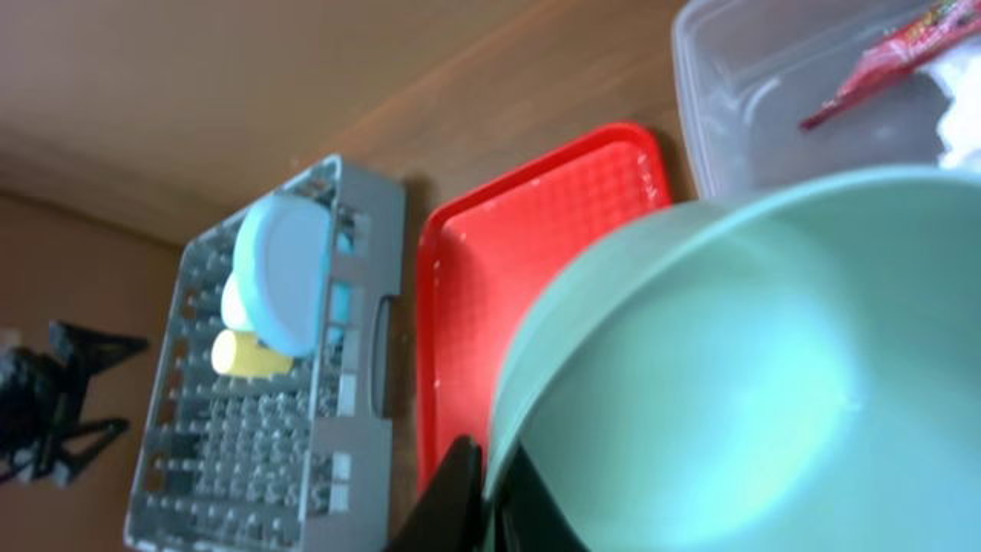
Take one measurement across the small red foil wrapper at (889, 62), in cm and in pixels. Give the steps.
Physical span ≈ 2.8 cm
Edge pixels: (878, 44), (900, 79)
Span in pixels = sqrt((900 - 878)^2 + (79 - 44)^2) = 41 px
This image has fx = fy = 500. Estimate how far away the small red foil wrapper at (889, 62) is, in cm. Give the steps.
Distance = focal length * physical span / span in pixels = 500 * 2.8 / 41 = 34.1 cm
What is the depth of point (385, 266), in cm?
61.2
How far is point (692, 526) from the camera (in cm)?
14.7
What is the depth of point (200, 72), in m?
0.680
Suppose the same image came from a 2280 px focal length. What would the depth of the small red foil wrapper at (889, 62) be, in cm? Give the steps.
Distance = focal length * physical span / span in pixels = 2280 * 2.8 / 41 = 155.7 cm
